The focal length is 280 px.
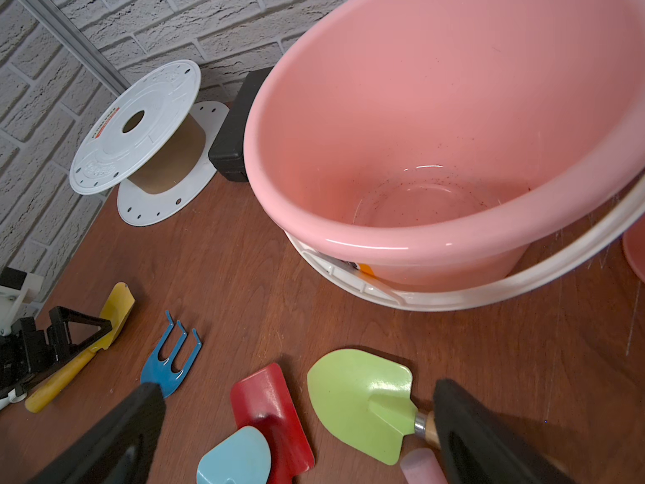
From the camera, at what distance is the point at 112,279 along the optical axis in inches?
18.97

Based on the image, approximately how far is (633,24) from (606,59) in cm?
1.9

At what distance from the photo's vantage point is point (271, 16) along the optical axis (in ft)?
1.50

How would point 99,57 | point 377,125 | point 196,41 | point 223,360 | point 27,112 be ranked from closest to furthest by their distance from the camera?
1. point 377,125
2. point 223,360
3. point 196,41
4. point 27,112
5. point 99,57

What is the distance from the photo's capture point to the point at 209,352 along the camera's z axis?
34.8 centimetres

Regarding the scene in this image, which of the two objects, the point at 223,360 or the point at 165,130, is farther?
the point at 165,130

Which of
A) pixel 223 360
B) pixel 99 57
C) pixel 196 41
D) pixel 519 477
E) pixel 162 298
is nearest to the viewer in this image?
pixel 519 477

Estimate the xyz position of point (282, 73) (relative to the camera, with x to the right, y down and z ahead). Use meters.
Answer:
(-0.033, -0.124, 0.220)

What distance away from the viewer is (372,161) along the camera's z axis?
0.30 metres

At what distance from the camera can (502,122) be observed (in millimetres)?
231

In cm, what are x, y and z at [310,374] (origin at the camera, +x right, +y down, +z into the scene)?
(-1.3, 12.5, 28.8)

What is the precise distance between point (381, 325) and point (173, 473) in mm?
275

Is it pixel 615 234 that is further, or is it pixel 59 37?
pixel 59 37

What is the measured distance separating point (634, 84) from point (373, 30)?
0.546ft

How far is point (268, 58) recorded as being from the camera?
519 millimetres

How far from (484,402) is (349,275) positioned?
14.9 cm

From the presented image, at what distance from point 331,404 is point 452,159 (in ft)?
0.81

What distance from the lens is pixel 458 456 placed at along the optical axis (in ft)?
0.29

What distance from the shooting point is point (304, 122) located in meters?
0.24

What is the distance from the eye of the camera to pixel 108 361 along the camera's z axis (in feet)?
1.32

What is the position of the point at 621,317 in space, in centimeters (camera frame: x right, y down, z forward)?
(22.2, 5.2, 22.9)

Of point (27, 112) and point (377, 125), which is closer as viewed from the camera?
point (377, 125)
